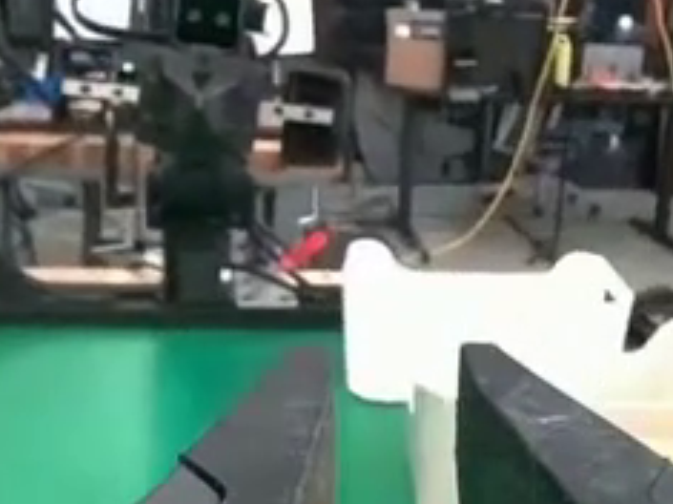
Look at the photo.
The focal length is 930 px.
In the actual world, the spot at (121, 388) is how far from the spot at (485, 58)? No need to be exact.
roughly 363 centimeters
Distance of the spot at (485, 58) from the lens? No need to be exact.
About 405 centimeters.
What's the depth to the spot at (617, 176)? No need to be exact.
I'd say 490 centimeters.
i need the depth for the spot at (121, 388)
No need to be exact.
Looks like 63 centimeters.
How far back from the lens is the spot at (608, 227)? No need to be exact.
The camera is 465 centimeters from the spot at (608, 227).
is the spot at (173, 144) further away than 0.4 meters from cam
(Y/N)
Y
